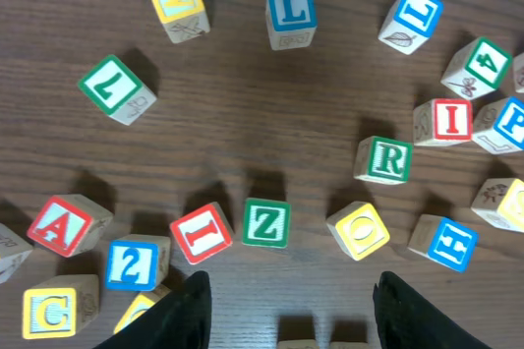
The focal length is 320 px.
Should I tell a person facing the camera to turn to their right from the wooden block near <62, 301> to find the wooden cube near <509, 204>?
[1] no [2] yes
Answer:
1
With zero at the image's left edge, would a horizontal ruler reading at the wooden block near <62, 301> exceed one at the wooden cube near <509, 204>?
[1] yes [2] no
Answer:
2
